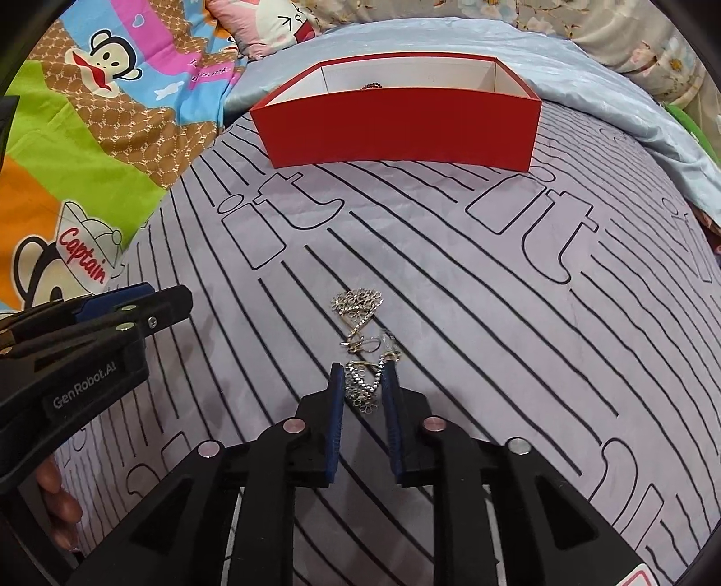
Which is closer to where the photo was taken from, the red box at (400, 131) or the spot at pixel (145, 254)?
Closer: the red box at (400, 131)
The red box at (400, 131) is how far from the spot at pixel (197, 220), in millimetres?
I get 191mm.
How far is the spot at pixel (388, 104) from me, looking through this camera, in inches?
Estimated at 6.5in.
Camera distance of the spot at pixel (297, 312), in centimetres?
Its depth is about 15.2cm.
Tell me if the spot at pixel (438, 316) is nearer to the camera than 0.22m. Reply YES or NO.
YES.
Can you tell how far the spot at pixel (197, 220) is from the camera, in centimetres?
It's 22.0cm away.
